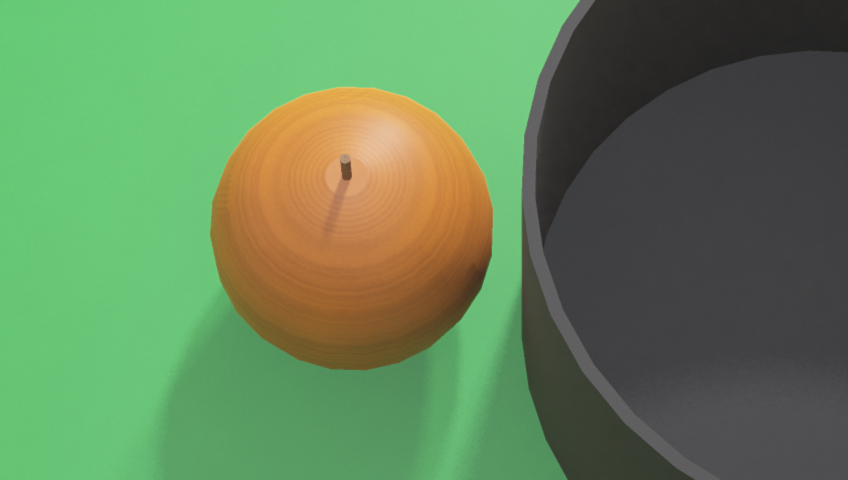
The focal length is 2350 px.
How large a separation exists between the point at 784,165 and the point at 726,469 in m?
0.09

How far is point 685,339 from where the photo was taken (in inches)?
24.12

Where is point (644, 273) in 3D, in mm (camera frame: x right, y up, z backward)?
(58, -9, -620)

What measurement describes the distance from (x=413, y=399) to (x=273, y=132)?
0.275ft

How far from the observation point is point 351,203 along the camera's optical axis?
56.2 centimetres

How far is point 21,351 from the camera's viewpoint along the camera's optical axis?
2.027 ft

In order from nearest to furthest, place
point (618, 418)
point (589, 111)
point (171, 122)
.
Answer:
point (618, 418) < point (589, 111) < point (171, 122)

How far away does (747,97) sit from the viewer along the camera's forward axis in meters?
0.64

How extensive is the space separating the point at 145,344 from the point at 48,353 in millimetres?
26

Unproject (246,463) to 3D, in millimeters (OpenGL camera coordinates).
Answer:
(-46, -58, -606)

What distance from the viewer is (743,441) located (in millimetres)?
602

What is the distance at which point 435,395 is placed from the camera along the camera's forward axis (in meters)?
0.61

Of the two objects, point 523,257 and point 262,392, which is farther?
point 262,392

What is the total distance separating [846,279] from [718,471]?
0.209 ft

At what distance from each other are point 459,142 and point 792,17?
104mm

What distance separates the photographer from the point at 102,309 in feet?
2.04

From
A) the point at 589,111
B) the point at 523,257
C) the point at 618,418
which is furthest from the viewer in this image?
the point at 589,111

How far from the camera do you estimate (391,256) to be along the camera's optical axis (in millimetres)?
562

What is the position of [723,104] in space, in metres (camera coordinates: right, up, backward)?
(0.081, 0.037, -0.638)

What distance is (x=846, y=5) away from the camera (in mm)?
621

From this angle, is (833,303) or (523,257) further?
(833,303)

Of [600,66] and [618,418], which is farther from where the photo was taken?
[600,66]

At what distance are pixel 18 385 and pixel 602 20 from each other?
0.18 metres
